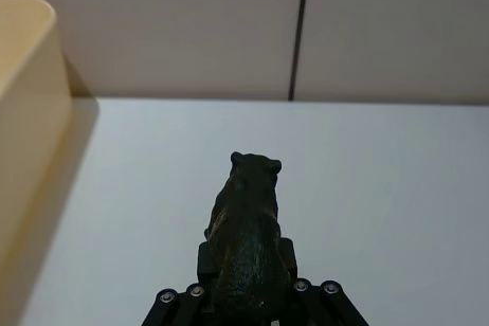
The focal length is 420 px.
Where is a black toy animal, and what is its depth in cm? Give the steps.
Pixel: (242, 233)
Edges: (210, 247), (278, 242)
Size in pixels = √((278 − 210)² + (247 − 242)²) = 68 px
True size ≈ 2.6 cm
Depth = focal length × true size / size in pixels = 420 × 2.6 / 68 = 16.1 cm
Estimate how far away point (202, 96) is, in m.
0.351
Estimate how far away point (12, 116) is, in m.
0.210
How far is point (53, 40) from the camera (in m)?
0.253
